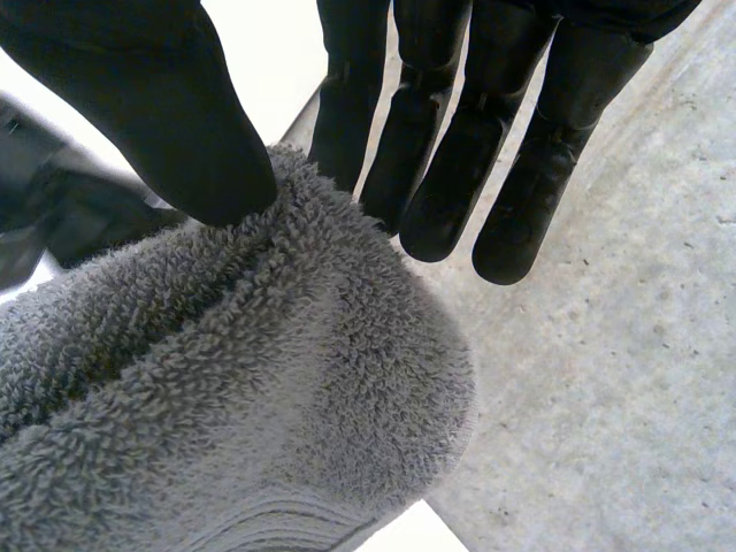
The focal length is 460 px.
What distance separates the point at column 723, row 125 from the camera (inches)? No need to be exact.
24 inches.
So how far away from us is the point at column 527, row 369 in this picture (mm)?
658 millimetres.
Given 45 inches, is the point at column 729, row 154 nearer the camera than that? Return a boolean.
True
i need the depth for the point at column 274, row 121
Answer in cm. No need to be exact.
96 centimetres.
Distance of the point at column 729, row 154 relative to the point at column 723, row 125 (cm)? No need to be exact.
4 centimetres.
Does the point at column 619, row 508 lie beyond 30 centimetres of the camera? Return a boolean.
True
